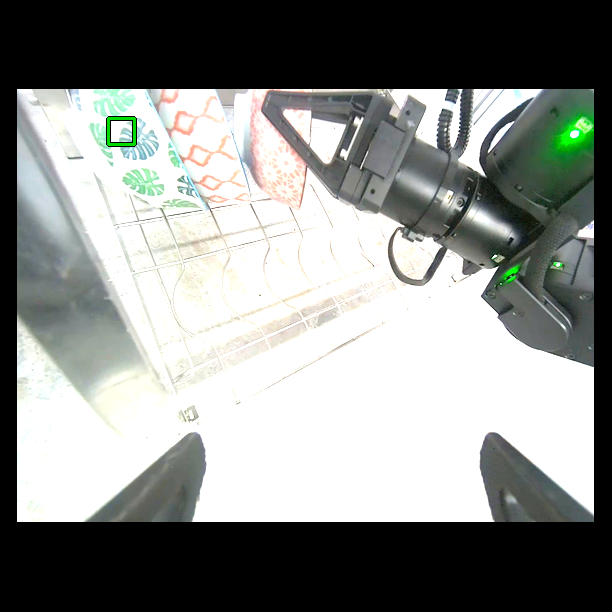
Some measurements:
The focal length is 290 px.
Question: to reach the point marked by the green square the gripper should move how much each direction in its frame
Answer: left 13.7 cm, up 8.6 cm, forward 13.8 cm

